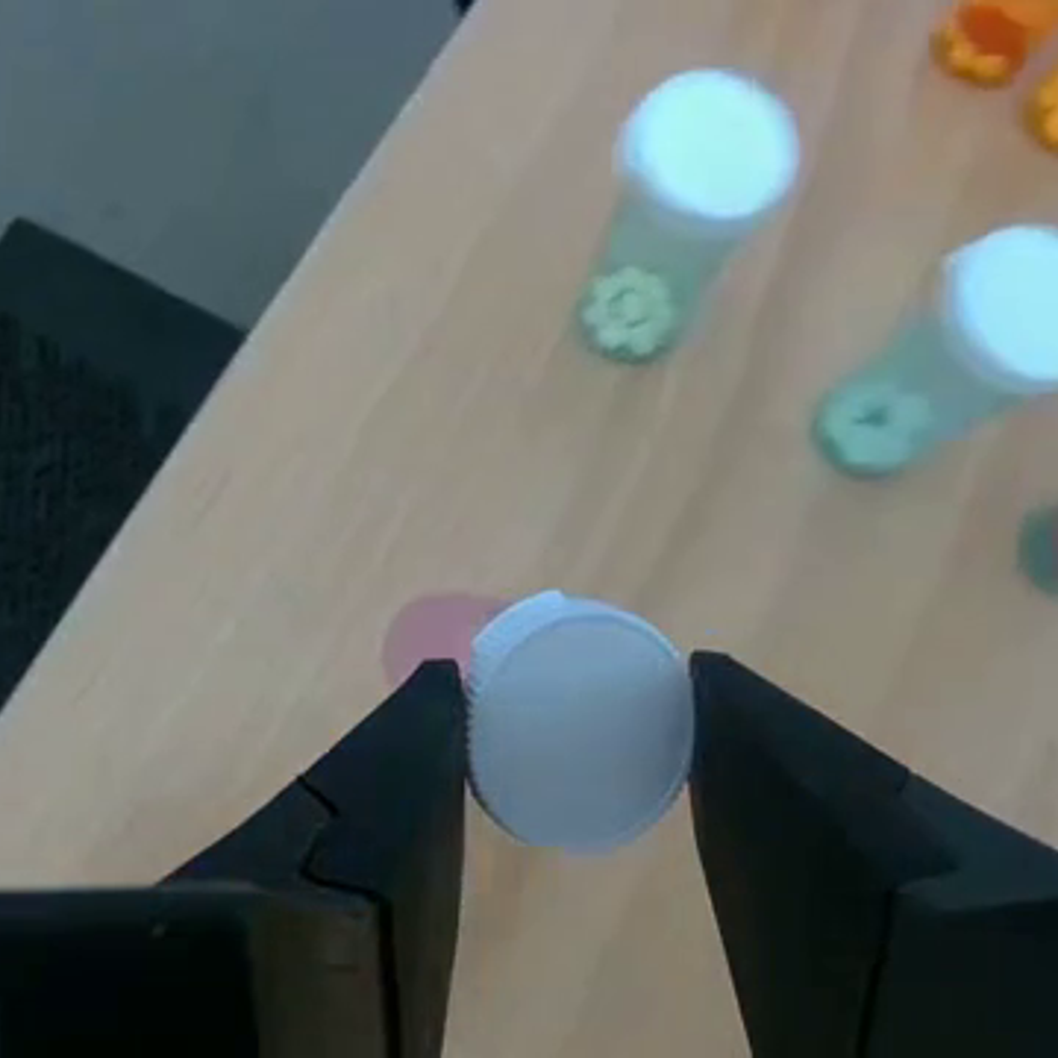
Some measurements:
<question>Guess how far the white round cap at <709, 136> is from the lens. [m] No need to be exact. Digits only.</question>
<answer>0.14</answer>
